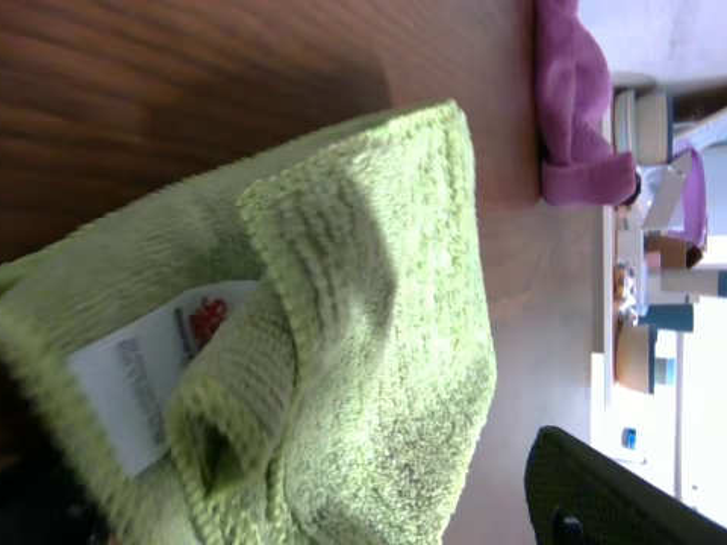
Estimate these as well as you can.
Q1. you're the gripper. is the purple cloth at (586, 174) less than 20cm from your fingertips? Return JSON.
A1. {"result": false}

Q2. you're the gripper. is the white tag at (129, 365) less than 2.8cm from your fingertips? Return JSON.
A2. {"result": false}

